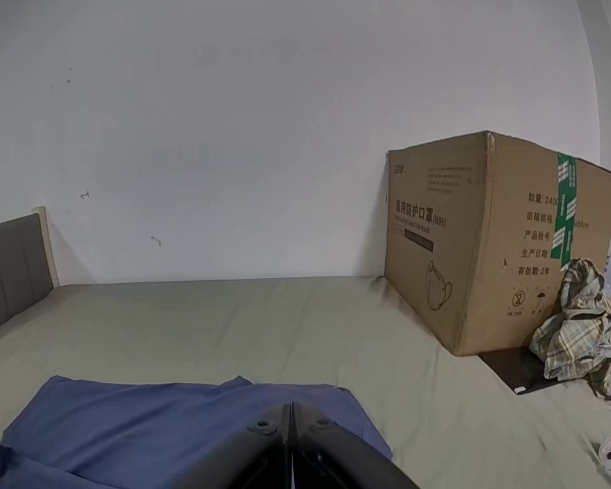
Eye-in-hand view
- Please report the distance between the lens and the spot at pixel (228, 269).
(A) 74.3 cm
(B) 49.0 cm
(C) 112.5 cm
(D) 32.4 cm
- (C)
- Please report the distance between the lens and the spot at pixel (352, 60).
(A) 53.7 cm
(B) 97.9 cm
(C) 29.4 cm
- (B)
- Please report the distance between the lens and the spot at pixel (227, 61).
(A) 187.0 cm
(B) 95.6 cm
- (B)
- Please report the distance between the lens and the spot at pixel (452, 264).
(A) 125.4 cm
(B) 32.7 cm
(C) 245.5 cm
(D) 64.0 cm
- (D)
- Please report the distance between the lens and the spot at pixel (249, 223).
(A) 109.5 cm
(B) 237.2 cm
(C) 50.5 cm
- (A)
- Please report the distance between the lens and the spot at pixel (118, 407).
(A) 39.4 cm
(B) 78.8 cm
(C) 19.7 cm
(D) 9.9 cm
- (A)
